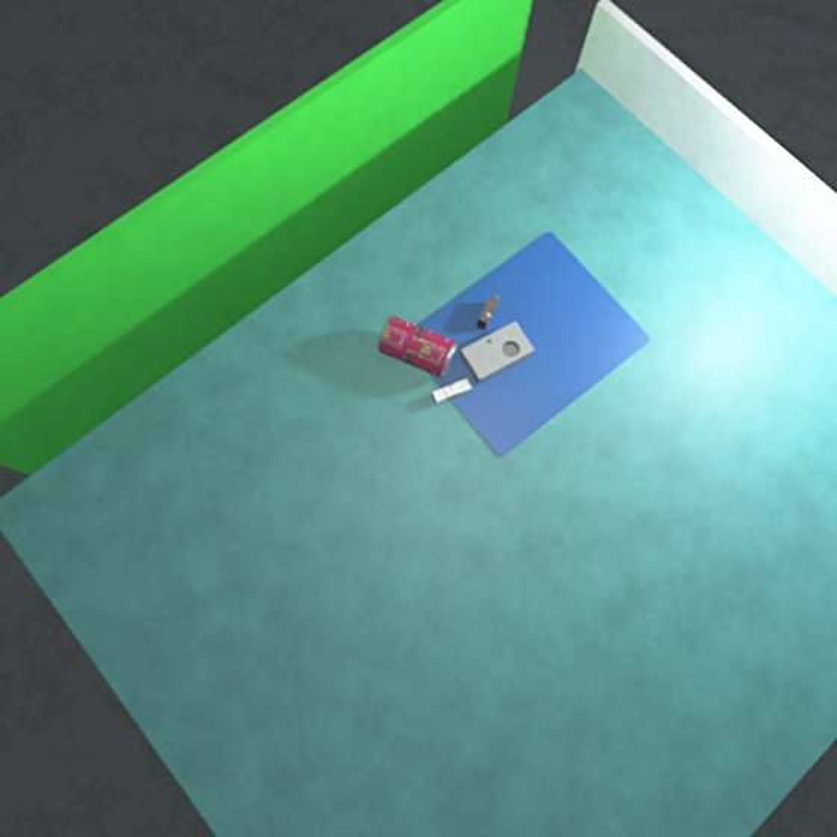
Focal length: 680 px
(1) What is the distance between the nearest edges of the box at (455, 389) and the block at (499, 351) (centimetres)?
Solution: 1.4
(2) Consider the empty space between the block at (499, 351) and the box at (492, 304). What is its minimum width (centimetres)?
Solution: 2.0
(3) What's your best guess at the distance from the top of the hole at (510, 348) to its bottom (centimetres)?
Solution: 1.7
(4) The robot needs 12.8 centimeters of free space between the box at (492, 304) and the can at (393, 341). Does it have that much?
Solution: no
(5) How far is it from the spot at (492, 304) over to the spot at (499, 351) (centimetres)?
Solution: 8.8
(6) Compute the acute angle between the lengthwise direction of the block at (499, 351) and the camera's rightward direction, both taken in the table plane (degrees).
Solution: 30
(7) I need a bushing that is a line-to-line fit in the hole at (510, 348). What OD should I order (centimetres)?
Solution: 3.0
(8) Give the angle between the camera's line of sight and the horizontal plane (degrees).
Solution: 74
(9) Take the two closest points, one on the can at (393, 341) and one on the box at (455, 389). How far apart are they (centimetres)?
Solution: 1.6
